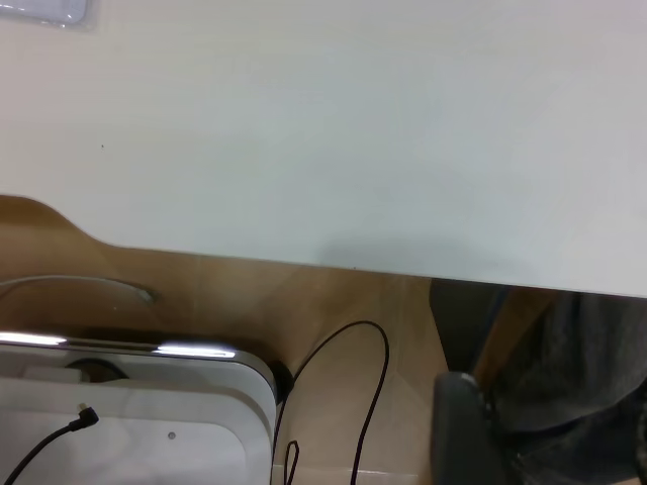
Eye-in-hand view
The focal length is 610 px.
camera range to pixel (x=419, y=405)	52 in
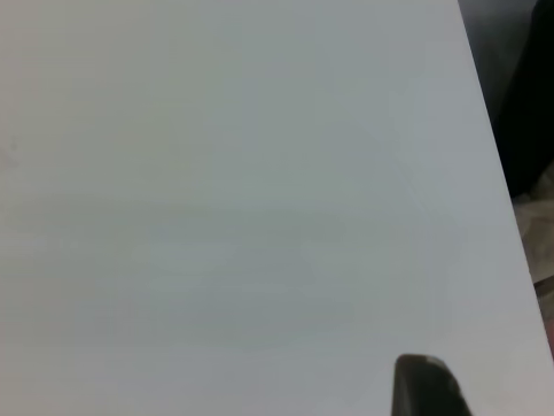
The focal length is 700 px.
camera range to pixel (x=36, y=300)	19 in
